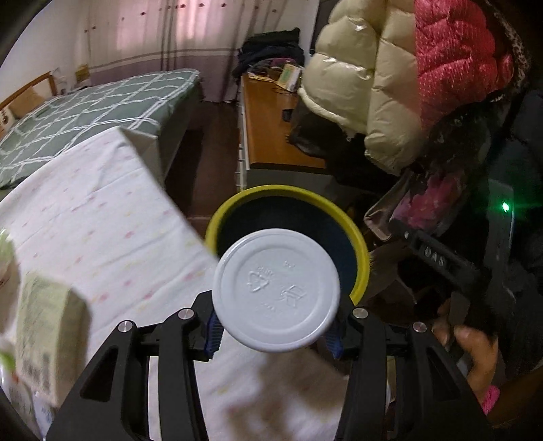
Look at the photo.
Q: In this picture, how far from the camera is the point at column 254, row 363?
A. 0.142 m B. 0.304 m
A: A.
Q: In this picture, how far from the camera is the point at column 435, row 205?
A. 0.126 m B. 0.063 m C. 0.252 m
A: C.
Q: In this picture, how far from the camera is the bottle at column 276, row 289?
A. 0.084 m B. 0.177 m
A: A.
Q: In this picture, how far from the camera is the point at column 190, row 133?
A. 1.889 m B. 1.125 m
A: A.
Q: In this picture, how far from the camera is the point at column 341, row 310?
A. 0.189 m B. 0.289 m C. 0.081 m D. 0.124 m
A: C.
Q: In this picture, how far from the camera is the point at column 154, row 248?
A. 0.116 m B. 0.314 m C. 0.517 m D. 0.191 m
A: D.
